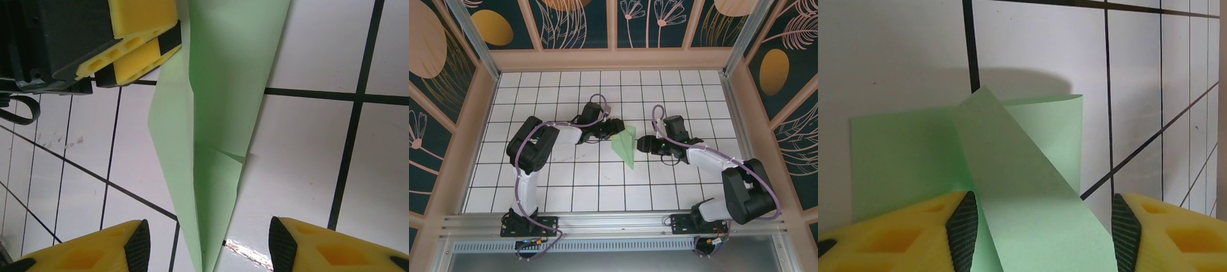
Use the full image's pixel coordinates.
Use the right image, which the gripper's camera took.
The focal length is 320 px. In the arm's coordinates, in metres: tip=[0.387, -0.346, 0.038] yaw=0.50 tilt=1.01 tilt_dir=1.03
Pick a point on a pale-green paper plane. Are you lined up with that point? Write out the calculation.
Pale-green paper plane: pixel (1025, 170)
Where the gripper would land if lowered vertically: (1044, 207)
Gap right in the picture ~ -0.004 m
Gap up in the picture ~ 0.011 m
Picture right, in the arm's axes = (cos(yaw), sin(yaw)) = (cos(0.50), sin(0.50)) = (0.878, 0.479)
Picture up, in the arm's axes = (-sin(yaw), cos(yaw)) = (-0.479, 0.878)
Move = gap right * picture right + gap up * picture up = -0.004 * (0.878, 0.479) + 0.011 * (-0.479, 0.878) = (-0.009, 0.008) m
New position = tip + move = (0.387, -0.346) + (-0.009, 0.008) = (0.378, -0.338) m
Length of the move = sqrt((-0.009)**2 + 0.008**2) = 0.012 m
Lined up (within 0.02 m)? 0.012 < 0.02, so yes
